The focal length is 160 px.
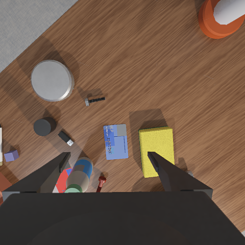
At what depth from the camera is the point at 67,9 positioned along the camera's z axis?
1.078m

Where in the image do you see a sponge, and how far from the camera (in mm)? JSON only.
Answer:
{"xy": [156, 144], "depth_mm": 371}

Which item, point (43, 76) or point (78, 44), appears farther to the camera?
point (78, 44)

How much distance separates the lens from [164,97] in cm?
38.2

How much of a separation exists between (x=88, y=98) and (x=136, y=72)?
125 mm

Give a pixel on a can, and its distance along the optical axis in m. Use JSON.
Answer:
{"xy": [52, 80], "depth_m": 0.325}

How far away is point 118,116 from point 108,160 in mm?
112

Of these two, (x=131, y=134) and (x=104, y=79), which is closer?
(x=104, y=79)

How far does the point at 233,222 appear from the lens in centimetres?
45.2

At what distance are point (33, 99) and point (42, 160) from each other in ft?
0.495

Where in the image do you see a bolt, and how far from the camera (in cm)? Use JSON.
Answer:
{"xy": [93, 100], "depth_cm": 36.0}

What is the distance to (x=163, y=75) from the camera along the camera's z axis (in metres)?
0.374

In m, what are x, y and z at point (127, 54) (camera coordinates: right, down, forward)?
(0.012, -0.151, 0.360)

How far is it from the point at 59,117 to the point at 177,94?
28.2 cm

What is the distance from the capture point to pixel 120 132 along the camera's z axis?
0.388m

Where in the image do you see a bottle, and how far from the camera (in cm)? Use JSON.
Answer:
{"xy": [79, 176], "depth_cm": 30.5}

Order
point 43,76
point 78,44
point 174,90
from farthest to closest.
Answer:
point 174,90 → point 78,44 → point 43,76

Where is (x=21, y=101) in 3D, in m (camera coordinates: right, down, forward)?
(-0.232, -0.049, 0.361)

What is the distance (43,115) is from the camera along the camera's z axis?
1.212 feet

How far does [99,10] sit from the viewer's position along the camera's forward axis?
0.342 meters

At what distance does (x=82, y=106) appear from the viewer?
372 mm

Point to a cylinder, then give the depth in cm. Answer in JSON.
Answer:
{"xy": [44, 126], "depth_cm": 33.8}

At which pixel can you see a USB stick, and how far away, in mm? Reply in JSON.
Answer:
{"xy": [65, 138], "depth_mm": 373}
